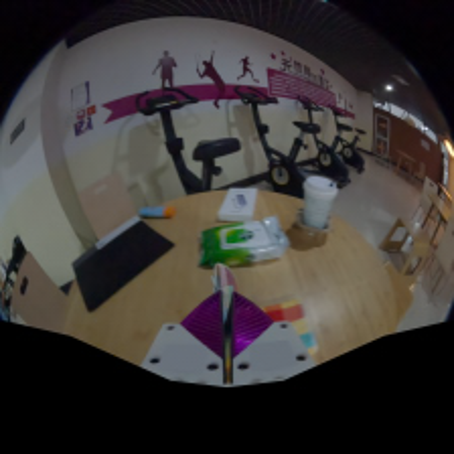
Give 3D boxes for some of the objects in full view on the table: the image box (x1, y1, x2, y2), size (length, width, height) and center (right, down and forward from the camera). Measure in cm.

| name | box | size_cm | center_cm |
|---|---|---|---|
| green wet wipes pack | [199, 217, 290, 268] | [20.5, 10.4, 4.6] | [3.6, 4.3, 43.5] |

